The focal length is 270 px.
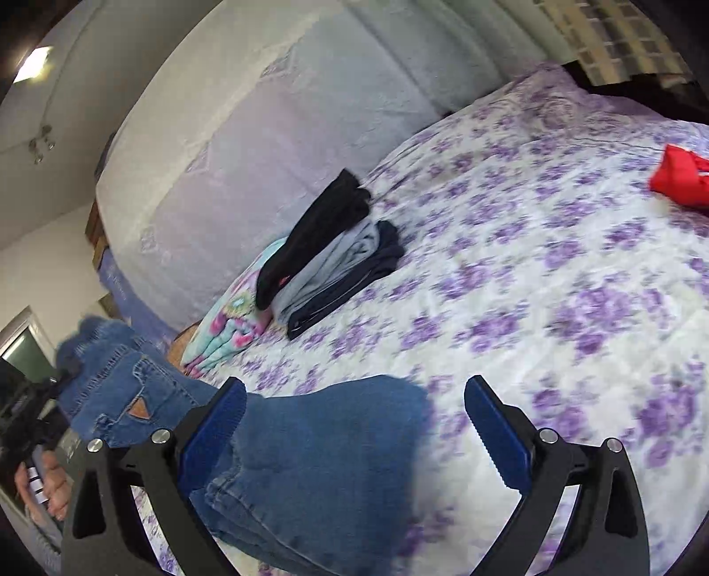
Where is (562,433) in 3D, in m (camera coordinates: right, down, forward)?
(0.110, 0.070, 0.102)

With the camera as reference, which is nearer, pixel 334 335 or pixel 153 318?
pixel 334 335

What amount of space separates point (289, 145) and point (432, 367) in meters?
0.82

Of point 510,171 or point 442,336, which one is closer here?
point 442,336

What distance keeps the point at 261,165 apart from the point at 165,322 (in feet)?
3.53

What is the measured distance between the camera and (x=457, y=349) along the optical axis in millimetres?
212

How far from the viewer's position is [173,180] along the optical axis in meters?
0.83

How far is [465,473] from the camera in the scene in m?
0.12

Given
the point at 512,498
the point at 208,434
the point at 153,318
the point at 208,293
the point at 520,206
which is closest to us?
the point at 208,434

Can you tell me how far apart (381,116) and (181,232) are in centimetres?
87.5

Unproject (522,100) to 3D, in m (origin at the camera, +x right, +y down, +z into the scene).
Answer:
(0.399, -0.484, 0.429)

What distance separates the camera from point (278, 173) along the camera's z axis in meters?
0.80

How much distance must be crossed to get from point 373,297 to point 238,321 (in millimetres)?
357

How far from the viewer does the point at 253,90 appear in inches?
25.90

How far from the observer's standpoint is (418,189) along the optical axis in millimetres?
632

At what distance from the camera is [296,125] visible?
2.323ft

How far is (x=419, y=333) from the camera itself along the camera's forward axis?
263mm

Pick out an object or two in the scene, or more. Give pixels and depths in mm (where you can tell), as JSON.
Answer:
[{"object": "folded turquoise floral blanket", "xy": [231, 328], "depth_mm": 612}, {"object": "jeans", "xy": [333, 451]}, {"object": "red garment", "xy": [678, 177]}, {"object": "back pocket", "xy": [129, 390]}, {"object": "cloth-covered headboard", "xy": [248, 146], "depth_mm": 764}]
